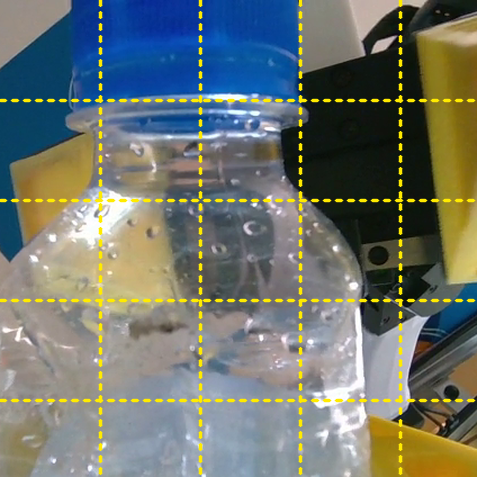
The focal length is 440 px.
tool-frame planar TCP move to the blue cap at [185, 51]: Left: 2 mm, then up: 73 mm
